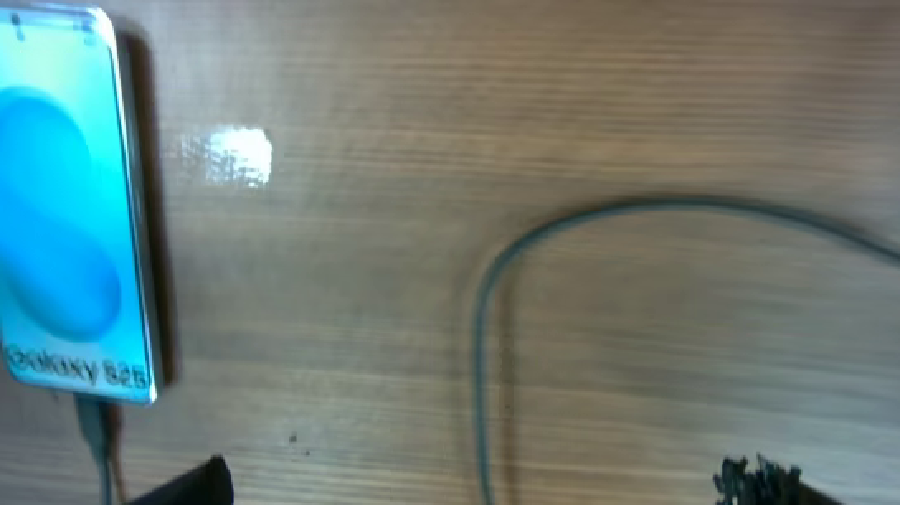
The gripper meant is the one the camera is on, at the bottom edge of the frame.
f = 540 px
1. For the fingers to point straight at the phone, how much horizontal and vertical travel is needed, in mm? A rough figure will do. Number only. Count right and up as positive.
-160, +38
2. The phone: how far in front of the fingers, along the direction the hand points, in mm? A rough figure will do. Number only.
124
